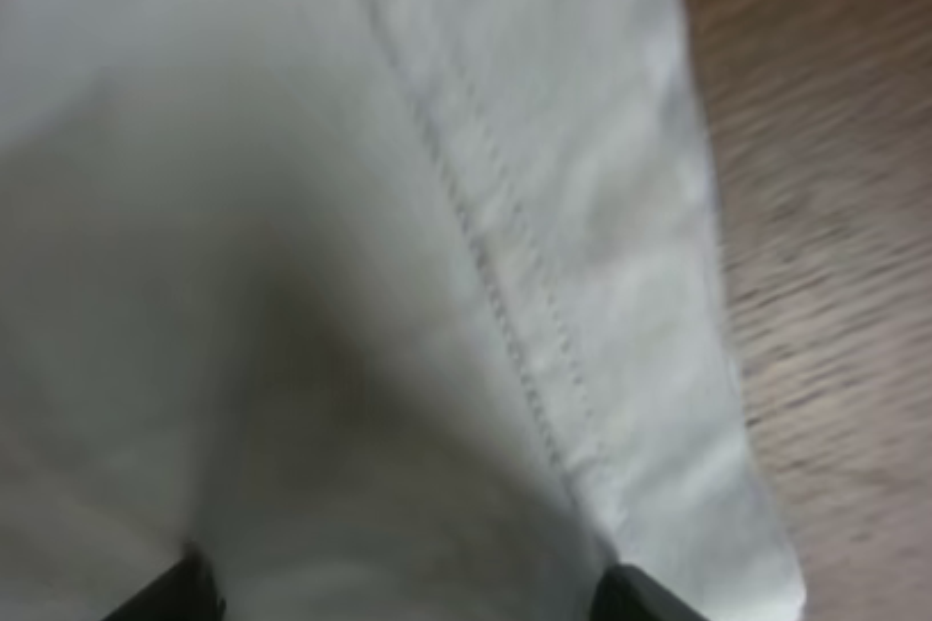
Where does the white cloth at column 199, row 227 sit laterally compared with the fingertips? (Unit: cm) 2.4 cm to the left, more or less.
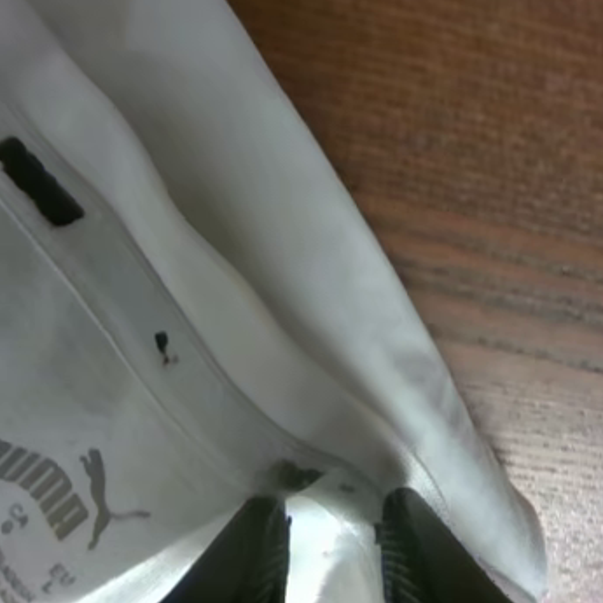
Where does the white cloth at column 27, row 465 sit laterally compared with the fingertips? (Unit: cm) 6.4 cm to the left, more or less.
